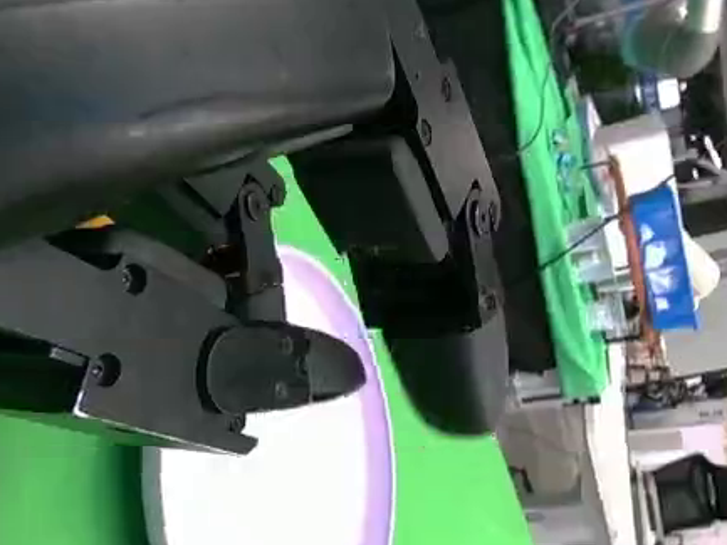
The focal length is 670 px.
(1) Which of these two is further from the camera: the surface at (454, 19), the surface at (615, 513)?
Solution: The surface at (615, 513).
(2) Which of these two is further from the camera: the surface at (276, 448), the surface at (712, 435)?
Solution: The surface at (712, 435).
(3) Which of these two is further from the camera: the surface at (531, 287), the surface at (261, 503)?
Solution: The surface at (531, 287).
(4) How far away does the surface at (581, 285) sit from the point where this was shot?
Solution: 102.9cm.
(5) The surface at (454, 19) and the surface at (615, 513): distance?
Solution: 95.6cm.
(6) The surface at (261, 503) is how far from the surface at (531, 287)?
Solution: 76.7cm.
